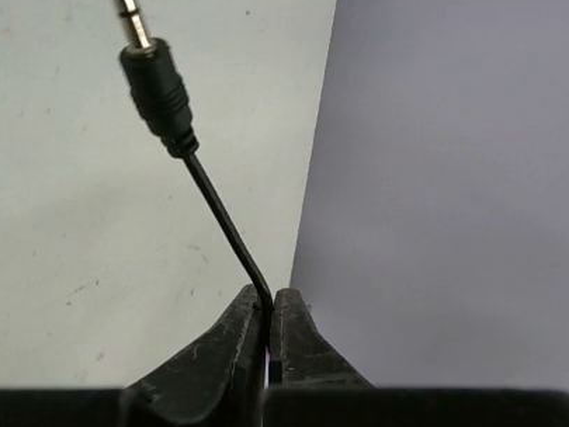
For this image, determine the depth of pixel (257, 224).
19.3 in
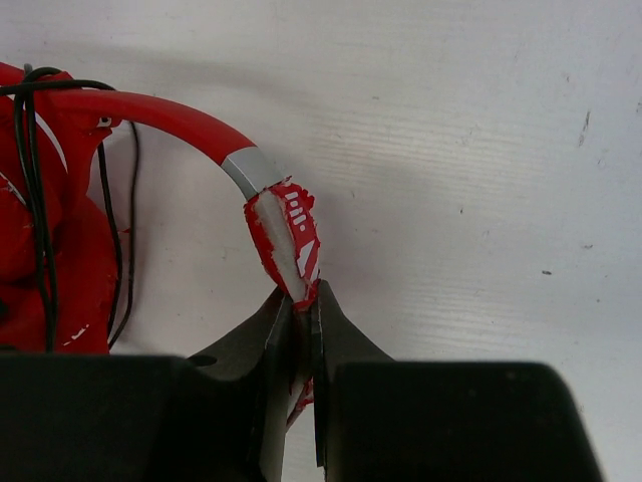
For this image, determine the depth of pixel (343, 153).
7.8 in
